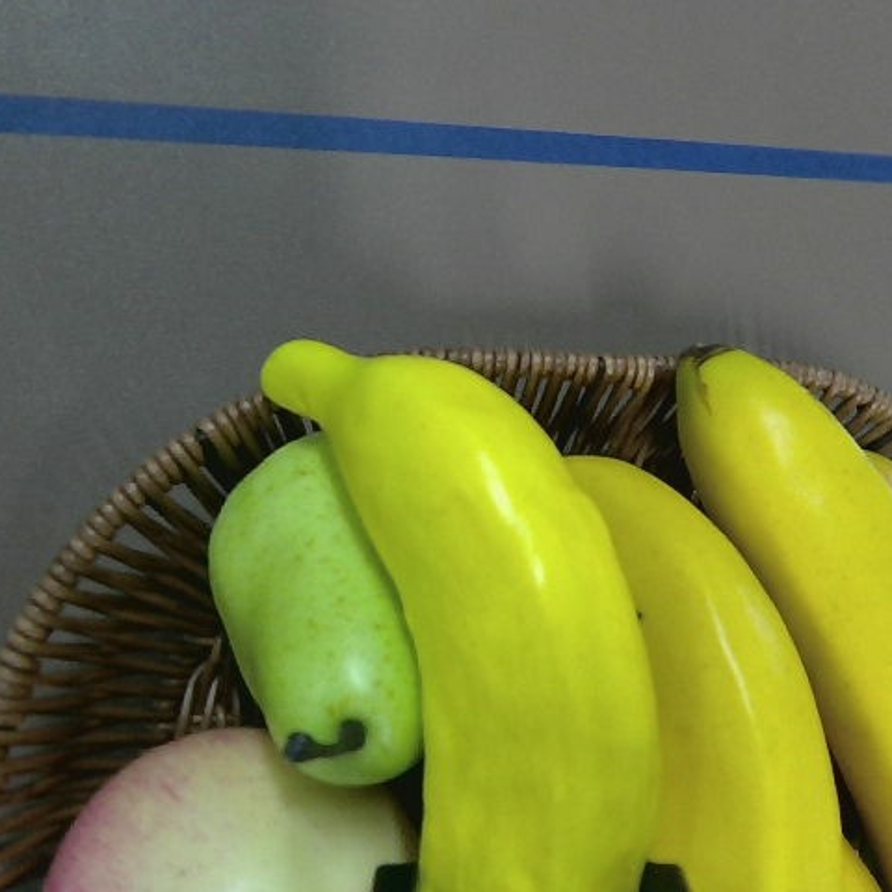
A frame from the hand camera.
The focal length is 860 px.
[request] Scanning the photo from top to bottom, which of the apple or the top banana would you reach last?
[A] the apple
[B] the top banana
[reply] [A] the apple
[request] With image x growing to the right, if the target is the apple and the gripper is at the top banana, is the error (target x minus gripper x) negative or positive?
[A] negative
[B] positive
[reply] [A] negative
[request] On the horizontal interval spanning the centers of the apple and the top banana, which end, right or left, is the top banana at?
[A] right
[B] left
[reply] [A] right
[request] If a loop walks image rows from top to bottom, which of the apple or the green pear does it hit last?
[A] the apple
[B] the green pear
[reply] [A] the apple
